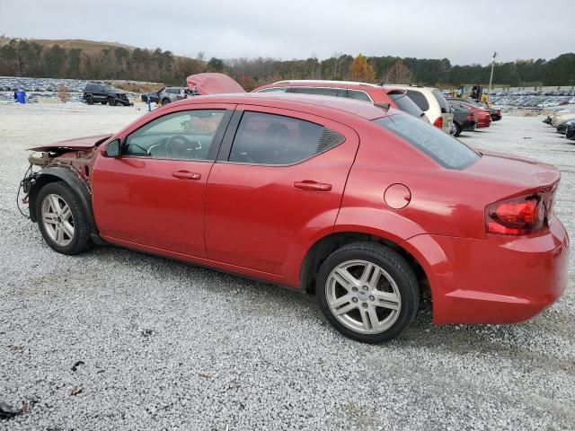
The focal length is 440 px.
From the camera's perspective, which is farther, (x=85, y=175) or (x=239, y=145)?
(x=85, y=175)

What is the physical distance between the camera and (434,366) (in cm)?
279

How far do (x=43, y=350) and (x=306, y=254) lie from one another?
1.83 m

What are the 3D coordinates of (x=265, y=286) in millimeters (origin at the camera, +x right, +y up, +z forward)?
(-194, -628, 3850)

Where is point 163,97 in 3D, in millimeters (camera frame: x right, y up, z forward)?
(-9940, 9437, 34969)

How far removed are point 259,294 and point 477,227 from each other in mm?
1872

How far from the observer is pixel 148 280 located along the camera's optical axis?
389 centimetres

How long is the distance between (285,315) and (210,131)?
1574mm

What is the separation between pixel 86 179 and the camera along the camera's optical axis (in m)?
4.23

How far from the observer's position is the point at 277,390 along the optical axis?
2535 mm

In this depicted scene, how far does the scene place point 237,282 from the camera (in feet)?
12.8

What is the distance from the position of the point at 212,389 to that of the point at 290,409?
0.47m

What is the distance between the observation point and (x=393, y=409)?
7.89 feet

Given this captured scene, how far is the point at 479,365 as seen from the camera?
2811 millimetres

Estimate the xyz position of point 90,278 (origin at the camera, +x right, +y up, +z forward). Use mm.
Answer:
(-1750, -562, 3885)

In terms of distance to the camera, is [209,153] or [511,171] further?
[209,153]

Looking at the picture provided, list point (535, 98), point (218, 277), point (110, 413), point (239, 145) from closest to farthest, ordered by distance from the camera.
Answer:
point (110, 413), point (239, 145), point (218, 277), point (535, 98)

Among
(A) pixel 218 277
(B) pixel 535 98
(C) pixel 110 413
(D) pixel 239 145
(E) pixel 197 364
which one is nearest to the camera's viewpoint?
(C) pixel 110 413

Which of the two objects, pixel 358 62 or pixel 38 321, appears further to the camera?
pixel 358 62

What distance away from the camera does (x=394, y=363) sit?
111 inches

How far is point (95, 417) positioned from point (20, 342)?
3.34ft

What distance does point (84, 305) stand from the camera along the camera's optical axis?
3416 mm

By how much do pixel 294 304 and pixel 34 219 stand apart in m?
2.97
